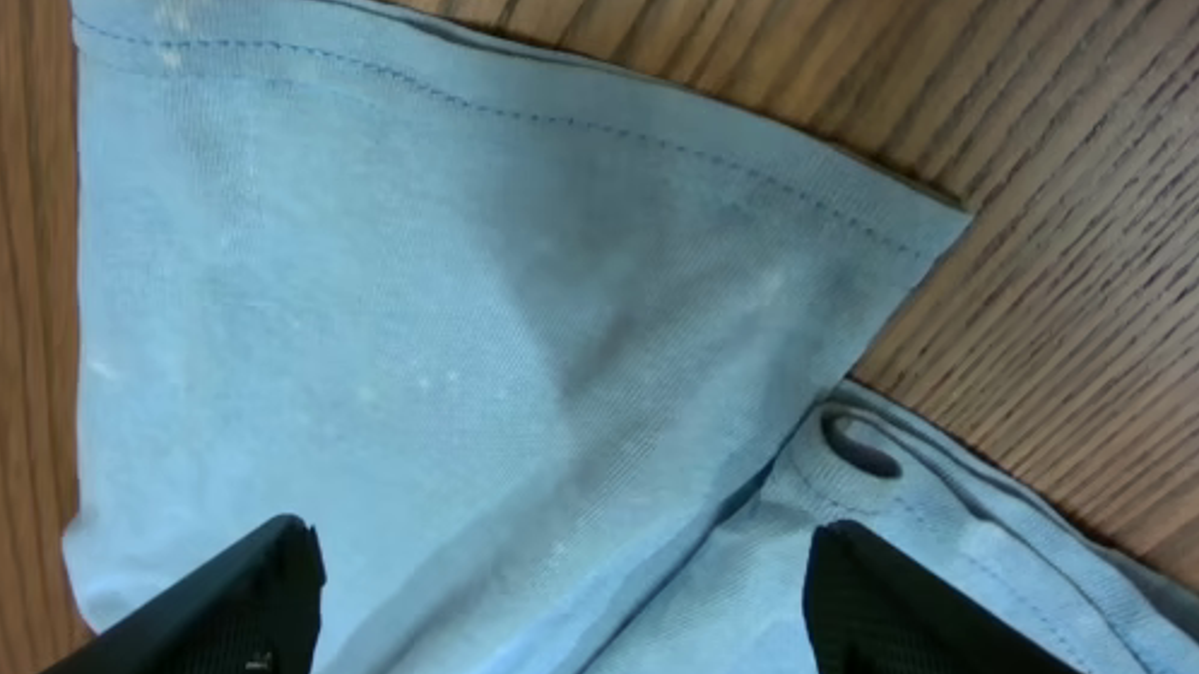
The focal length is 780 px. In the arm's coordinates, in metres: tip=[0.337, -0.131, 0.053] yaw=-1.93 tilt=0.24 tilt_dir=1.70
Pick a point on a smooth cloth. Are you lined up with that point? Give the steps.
Smooth cloth: pixel (489, 287)
Spot straight below the gripper: (631, 302)
Error right in the image ≈ -0.028 m
Error up in the image ≈ -0.001 m
Image right, in the arm's axes = (cos(yaw), sin(yaw)) = (cos(-1.93), sin(-1.93)) = (-0.352, -0.936)
Image up, in the arm's axes = (-sin(yaw), cos(yaw)) = (0.936, -0.352)
Move = error right · image right + error up · image up = -0.028 · (-0.352, -0.936) + (-0.001) · (0.936, -0.352) = (0.009, 0.027) m
New position = tip + move = (0.337, -0.131) + (0.009, 0.027) = (0.346, -0.104) m
Length of the move = √(0.009² + 0.027²) = 0.028 m
Lined up (within 0.02 m)? 0.028 ≥ 0.02, so no
